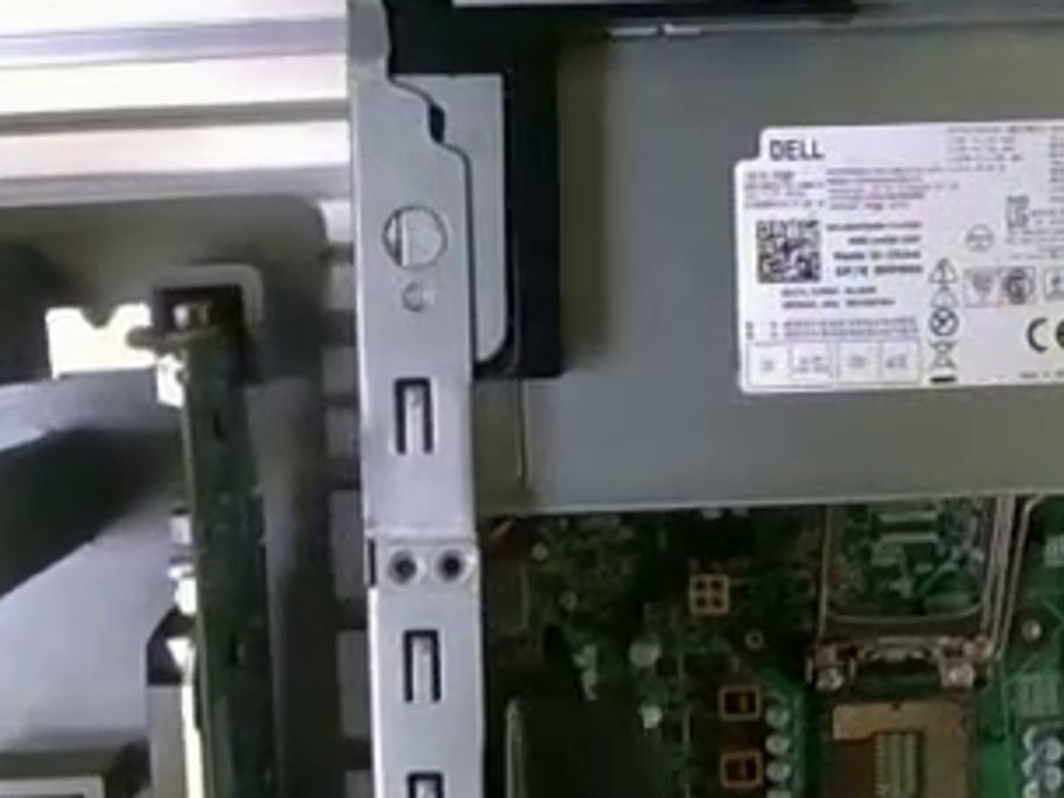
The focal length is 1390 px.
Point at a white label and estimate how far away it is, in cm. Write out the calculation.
Position in the image: (915, 253)
Edges: (969, 122), (978, 381)
Size in pixels = √((978 - 969)² + (381 - 122)²) = 259 px
Actual size ≈ 4.2 cm
Depth = focal length · actual size / size in pixels = 1390 · 4.2 / 259 = 22.5 cm
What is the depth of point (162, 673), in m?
0.30
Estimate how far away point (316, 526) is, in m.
0.38
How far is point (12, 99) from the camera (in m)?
0.37
